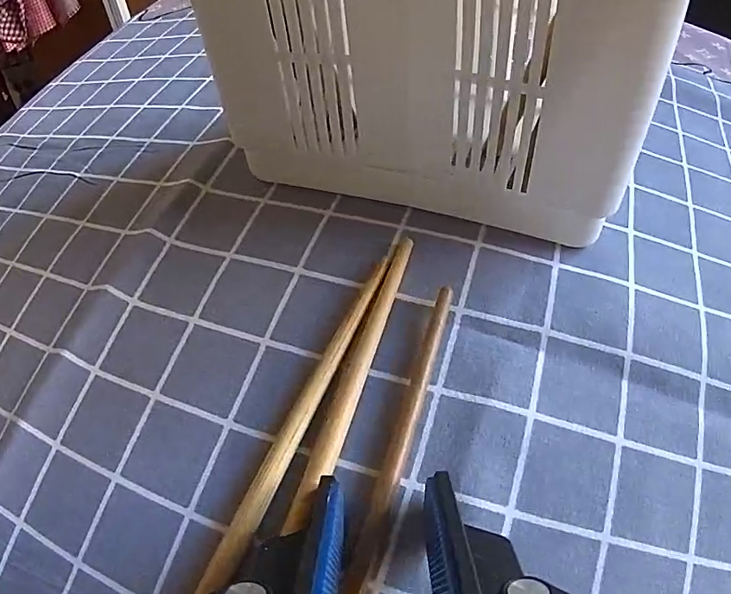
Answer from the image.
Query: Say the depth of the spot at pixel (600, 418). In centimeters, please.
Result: The distance between the lens and the spot at pixel (600, 418) is 13.3 centimeters.
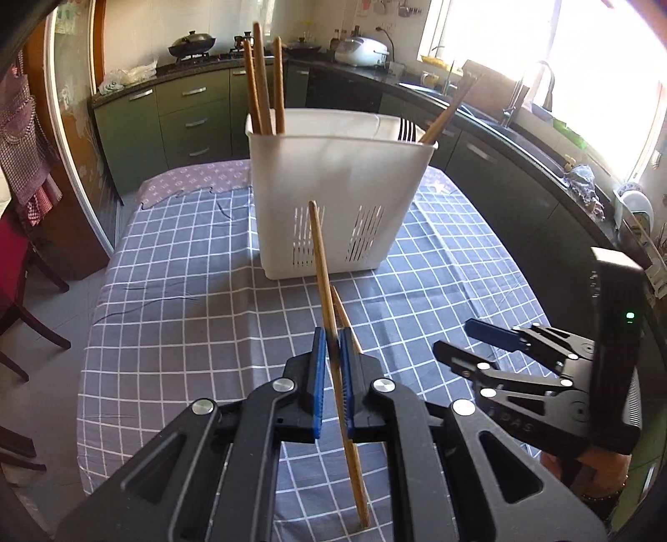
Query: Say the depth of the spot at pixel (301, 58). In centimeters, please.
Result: The distance between the lens and the spot at pixel (301, 58) is 120.5 centimeters.
